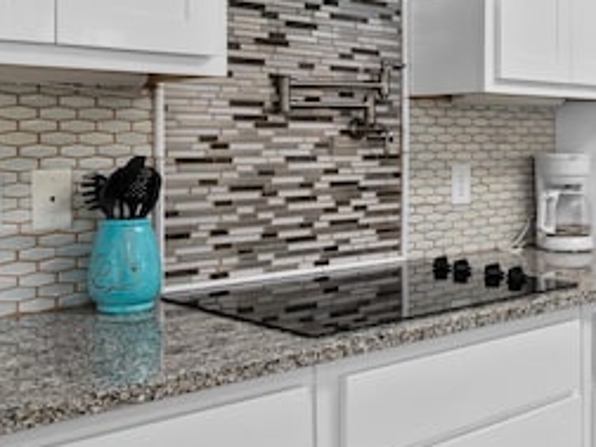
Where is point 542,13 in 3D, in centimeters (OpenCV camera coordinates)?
(66, -57, 237)

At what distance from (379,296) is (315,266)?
38 centimetres

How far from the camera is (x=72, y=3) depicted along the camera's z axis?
5.25ft

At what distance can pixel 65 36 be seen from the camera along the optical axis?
160cm

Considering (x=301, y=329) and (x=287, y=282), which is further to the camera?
(x=287, y=282)

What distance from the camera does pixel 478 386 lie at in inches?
73.1

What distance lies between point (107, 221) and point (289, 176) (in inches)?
22.6

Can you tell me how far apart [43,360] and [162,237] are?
609 mm

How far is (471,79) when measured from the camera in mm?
2311

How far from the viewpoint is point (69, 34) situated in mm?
1605

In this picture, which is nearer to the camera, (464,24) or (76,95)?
(76,95)

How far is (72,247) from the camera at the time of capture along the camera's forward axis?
6.46ft

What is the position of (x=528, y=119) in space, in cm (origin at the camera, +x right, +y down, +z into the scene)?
(75, -34, 288)

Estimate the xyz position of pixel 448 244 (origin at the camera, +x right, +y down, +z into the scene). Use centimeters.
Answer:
(45, 6, 268)

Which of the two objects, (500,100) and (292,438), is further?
(500,100)

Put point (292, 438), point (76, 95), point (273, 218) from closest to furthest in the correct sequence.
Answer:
point (292, 438) < point (76, 95) < point (273, 218)

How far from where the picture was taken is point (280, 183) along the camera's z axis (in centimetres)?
230

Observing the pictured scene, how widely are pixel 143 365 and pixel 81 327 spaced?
1.10 feet

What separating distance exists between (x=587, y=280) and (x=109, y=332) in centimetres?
111

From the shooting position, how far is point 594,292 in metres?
2.05

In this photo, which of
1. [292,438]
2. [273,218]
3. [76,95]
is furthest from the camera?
[273,218]

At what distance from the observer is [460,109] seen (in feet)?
8.80

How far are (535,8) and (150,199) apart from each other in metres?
1.16
